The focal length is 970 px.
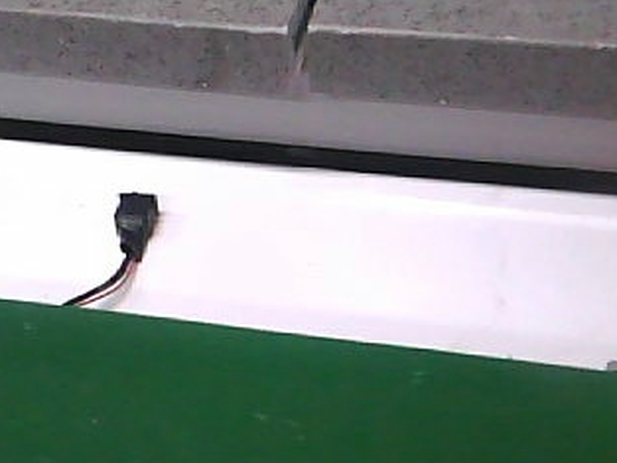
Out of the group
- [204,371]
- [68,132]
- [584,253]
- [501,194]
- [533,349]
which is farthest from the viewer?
[68,132]

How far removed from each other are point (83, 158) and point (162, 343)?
0.221m

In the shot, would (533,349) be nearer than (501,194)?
Yes

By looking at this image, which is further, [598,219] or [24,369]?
[598,219]

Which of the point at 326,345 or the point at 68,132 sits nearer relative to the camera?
the point at 326,345

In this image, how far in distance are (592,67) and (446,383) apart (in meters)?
0.187

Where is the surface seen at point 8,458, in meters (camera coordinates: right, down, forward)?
(-0.107, 0.081, 0.337)

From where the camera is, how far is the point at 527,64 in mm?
470

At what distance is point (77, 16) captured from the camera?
1.617ft

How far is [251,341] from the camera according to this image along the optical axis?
1.216 feet

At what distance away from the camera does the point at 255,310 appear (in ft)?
1.557

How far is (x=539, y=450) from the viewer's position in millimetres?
337

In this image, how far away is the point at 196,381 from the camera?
359mm

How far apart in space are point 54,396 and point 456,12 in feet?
0.873

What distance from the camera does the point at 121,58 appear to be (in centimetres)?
50.7

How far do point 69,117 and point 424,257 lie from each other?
0.224 meters

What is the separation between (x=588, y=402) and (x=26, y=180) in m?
0.338

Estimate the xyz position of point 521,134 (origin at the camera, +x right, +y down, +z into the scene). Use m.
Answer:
(0.109, -0.049, 0.516)

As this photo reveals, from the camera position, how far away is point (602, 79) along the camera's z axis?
1.539ft

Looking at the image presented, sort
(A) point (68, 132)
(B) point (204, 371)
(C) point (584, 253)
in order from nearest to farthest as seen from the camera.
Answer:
(B) point (204, 371), (C) point (584, 253), (A) point (68, 132)

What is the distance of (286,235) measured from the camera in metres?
0.510

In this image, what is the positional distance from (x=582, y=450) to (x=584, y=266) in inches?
6.61

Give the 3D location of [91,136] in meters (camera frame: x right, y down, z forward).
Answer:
(-0.129, -0.056, 0.571)
